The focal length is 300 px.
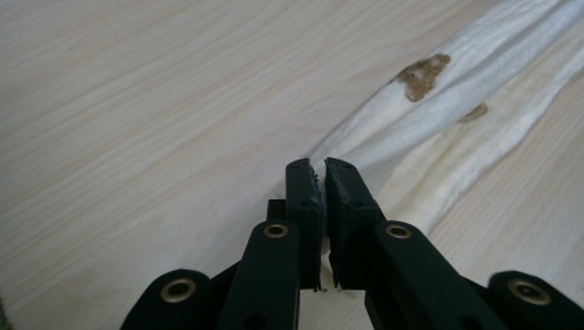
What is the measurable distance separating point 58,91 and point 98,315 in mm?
154

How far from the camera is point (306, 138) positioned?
180 mm

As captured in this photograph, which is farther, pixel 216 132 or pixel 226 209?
pixel 216 132

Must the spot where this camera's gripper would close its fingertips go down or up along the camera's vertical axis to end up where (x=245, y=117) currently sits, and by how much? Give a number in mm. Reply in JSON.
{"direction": "up", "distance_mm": 36}

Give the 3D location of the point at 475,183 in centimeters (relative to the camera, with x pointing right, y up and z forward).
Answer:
(10.2, -1.1, 16.4)

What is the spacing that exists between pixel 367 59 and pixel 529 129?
4.30 inches

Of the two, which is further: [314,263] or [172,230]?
[172,230]

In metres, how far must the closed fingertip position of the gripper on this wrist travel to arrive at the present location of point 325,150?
0.06

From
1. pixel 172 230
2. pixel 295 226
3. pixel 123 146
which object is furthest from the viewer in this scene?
pixel 123 146

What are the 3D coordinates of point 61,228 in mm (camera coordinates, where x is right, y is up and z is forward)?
(-121, -34, 156)

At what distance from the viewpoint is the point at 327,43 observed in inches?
8.67

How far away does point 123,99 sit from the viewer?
197mm

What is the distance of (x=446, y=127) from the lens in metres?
0.17

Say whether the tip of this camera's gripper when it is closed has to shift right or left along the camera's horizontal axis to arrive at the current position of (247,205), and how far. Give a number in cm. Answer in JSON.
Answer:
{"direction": "left", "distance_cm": 3.4}

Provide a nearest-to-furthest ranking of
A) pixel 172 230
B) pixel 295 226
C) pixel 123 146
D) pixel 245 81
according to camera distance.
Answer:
pixel 295 226 < pixel 172 230 < pixel 123 146 < pixel 245 81

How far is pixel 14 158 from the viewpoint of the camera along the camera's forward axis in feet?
0.58

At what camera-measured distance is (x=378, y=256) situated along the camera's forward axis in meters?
0.07

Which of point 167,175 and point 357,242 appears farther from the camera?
point 167,175

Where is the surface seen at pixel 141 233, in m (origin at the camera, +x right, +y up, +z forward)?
(-0.078, -0.036, 0.154)

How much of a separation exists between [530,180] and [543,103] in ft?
0.17

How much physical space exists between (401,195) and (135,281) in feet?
0.46

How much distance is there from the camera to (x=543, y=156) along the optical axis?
0.17m

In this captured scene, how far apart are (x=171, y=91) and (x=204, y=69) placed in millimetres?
28

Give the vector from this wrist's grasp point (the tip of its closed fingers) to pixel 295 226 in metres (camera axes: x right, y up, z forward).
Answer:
(-0.009, -0.009, -0.038)

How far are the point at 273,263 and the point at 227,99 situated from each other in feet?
0.50

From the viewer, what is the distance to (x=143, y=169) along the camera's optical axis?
0.17m

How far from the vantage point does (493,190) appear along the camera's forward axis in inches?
6.36
